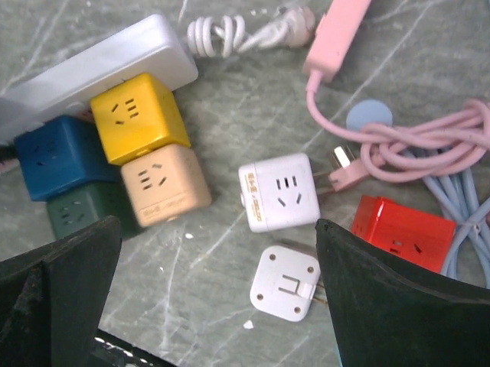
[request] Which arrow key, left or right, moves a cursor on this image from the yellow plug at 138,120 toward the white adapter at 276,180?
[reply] right
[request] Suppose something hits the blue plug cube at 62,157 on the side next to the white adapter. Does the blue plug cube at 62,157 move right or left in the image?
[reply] left
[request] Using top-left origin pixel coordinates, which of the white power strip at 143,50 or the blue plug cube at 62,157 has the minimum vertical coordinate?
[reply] the white power strip
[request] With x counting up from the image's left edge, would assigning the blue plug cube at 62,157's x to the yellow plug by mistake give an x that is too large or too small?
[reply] too small
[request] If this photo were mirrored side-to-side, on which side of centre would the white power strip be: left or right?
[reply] right
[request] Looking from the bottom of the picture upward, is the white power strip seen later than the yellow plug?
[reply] yes
